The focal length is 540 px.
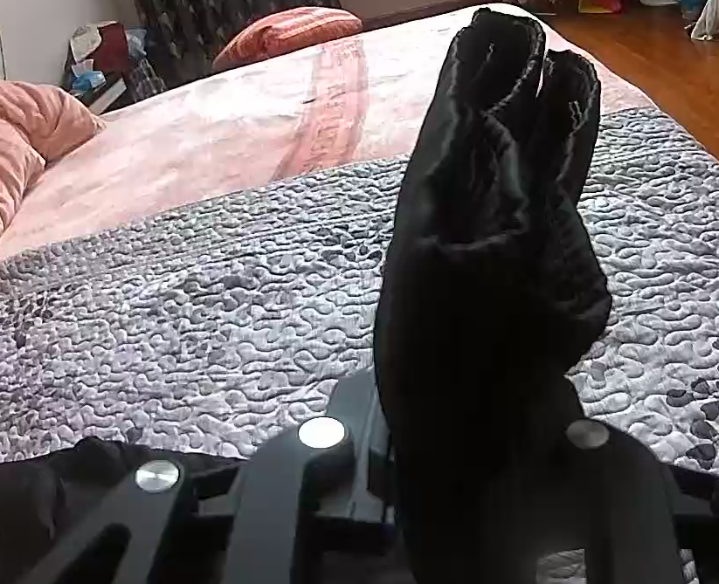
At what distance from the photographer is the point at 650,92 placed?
1.771m

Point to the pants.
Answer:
(494,240)

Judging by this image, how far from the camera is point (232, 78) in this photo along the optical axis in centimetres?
149.1

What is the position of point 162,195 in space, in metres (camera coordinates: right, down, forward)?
(-0.376, -0.167, 0.959)

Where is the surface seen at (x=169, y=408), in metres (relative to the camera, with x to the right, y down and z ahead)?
(-0.203, 0.127, 0.538)

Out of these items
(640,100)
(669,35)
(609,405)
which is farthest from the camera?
(669,35)

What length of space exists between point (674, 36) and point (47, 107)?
277.9 centimetres

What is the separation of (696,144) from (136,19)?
3372mm

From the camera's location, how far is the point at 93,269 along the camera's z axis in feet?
2.647

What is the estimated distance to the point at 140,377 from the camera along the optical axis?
1.910 feet

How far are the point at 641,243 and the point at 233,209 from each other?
1.949 ft

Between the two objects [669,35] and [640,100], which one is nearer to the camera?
[640,100]

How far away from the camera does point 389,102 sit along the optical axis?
3.305 feet

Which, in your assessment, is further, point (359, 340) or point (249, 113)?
point (249, 113)

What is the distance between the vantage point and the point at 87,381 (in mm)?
604

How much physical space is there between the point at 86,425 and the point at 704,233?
726 mm

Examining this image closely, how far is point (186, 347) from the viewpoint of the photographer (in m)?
0.602

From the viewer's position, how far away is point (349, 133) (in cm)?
94.7
